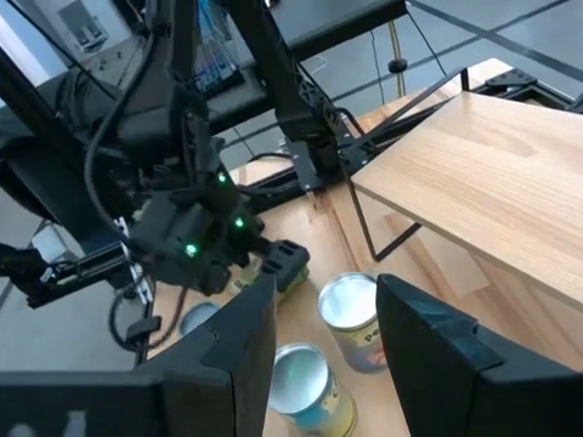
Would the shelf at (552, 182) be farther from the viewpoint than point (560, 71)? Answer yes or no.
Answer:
No.
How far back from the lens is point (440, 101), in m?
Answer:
0.766m.
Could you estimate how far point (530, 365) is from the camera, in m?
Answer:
0.058m.
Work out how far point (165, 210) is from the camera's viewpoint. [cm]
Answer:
35.6cm.
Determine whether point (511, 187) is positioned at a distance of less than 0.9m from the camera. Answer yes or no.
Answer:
Yes.
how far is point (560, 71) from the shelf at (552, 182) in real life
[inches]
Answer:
91.9in.
